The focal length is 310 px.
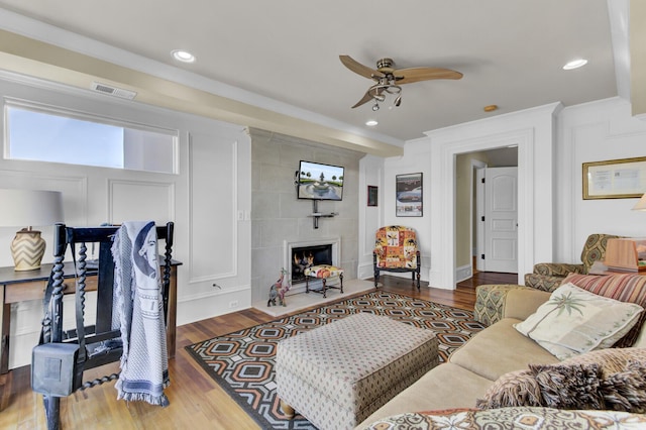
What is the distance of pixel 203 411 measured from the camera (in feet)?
5.98

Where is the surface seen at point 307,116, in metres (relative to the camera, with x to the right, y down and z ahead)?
(-0.19, -1.20, 3.74)

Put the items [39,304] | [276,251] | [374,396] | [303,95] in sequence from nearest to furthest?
[374,396], [39,304], [303,95], [276,251]

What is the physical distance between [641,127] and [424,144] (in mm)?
2518

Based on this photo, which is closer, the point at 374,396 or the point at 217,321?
the point at 374,396

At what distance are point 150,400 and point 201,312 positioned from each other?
1703mm

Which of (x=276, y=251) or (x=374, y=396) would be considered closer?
(x=374, y=396)

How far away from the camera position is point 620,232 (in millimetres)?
3375

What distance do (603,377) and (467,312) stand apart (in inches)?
123

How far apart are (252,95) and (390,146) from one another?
102 inches

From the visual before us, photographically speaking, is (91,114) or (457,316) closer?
(91,114)

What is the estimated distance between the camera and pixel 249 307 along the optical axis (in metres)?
3.77

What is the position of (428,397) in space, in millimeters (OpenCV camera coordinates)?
(417, 720, 1210)

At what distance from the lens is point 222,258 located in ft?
11.7

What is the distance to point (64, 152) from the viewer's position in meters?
2.58

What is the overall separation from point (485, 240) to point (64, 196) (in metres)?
6.57

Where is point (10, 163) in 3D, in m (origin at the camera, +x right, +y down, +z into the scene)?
(-2.37, -0.39, 2.32)

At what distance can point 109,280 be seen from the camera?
5.63 ft

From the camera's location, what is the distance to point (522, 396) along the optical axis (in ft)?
2.14

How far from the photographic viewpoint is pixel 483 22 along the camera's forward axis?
2.06 meters

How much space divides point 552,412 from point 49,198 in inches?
112

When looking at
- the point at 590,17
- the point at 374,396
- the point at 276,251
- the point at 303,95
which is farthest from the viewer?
the point at 276,251

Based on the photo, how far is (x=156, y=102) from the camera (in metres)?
2.81
